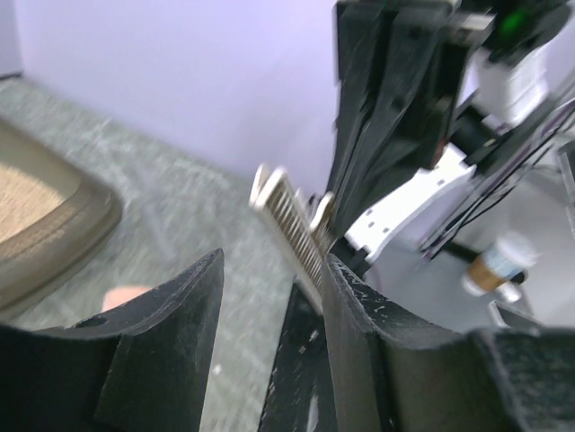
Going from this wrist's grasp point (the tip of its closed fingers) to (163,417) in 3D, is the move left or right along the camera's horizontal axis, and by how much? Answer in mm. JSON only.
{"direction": "left", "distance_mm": 23}

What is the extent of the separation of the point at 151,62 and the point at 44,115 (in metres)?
0.240

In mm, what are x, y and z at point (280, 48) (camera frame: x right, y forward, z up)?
(-10, 648, 315)

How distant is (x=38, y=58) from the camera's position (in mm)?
755

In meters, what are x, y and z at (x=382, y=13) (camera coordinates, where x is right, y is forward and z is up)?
(0.048, 0.175, 0.103)

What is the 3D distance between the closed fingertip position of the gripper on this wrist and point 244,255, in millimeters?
489

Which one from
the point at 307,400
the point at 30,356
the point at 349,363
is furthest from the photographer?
the point at 307,400

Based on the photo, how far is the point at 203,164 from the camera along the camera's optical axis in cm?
77.7

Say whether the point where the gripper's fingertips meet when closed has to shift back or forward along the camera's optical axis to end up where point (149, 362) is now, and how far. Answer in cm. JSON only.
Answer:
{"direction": "back", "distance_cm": 7.8}

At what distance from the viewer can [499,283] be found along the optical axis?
76.2 centimetres

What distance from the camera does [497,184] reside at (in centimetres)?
69.8

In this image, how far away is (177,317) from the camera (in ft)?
0.289

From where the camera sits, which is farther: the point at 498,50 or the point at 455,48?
the point at 498,50

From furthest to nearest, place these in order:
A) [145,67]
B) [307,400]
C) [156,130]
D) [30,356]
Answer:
[156,130] > [145,67] > [307,400] > [30,356]

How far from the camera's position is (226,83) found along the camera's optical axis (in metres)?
0.707

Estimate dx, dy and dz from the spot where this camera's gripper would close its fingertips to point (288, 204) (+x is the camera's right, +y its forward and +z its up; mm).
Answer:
(7, 7, 24)

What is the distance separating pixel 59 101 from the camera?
2.467 ft

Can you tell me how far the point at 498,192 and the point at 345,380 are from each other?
2.522 ft

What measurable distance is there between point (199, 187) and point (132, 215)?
15.7 cm

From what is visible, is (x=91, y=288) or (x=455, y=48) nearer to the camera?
(x=455, y=48)

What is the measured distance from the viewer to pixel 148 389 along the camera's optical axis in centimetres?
7.1

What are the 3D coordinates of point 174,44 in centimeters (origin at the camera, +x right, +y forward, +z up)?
(-21.8, 68.0, 33.8)

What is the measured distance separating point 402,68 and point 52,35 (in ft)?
2.693

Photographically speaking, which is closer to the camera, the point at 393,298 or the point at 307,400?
the point at 307,400

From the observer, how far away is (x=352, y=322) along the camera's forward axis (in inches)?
3.13

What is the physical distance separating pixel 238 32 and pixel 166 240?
400 mm

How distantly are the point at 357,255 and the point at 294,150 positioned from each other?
13.53 inches
